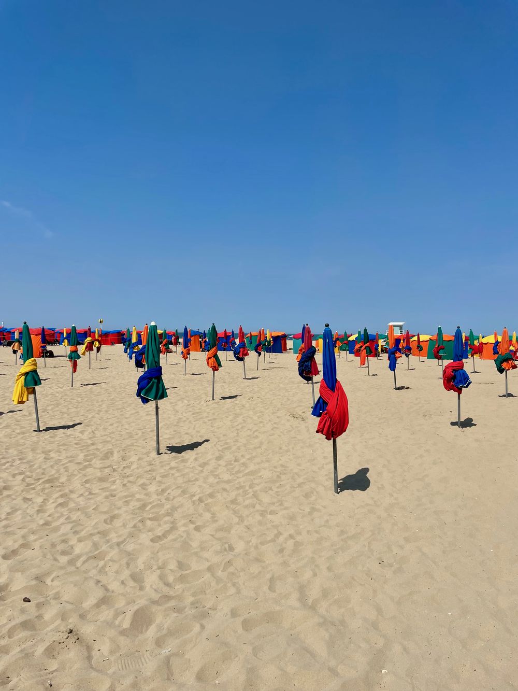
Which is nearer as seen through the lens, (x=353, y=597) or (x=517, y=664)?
(x=517, y=664)

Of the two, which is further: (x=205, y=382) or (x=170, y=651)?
(x=205, y=382)

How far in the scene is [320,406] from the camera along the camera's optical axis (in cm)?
708

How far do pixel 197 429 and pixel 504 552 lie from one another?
8.63 metres

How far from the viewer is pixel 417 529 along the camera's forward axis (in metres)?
6.09

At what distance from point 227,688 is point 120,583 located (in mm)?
2012

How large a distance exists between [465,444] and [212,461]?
23.5 ft

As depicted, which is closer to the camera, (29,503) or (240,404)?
(29,503)

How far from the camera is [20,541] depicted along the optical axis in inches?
213

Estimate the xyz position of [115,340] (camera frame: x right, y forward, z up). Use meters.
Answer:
(-27.99, 70.38, 0.91)

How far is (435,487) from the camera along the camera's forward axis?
25.1ft

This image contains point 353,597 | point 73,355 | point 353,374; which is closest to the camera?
point 353,597

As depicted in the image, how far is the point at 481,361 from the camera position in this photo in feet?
132

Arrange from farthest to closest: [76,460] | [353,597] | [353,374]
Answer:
[353,374]
[76,460]
[353,597]

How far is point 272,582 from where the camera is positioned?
471cm

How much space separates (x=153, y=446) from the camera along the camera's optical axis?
33.4 feet

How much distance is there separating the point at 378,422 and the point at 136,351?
1484 cm

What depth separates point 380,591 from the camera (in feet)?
15.0

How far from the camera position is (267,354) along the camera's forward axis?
49.2 metres

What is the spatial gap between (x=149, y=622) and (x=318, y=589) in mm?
2063

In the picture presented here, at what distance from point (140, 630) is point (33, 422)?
35.8 ft

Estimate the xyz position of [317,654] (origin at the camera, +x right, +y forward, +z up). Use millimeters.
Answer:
(586, 3619, -3108)

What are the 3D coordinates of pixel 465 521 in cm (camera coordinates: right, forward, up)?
(364, 635, -310)
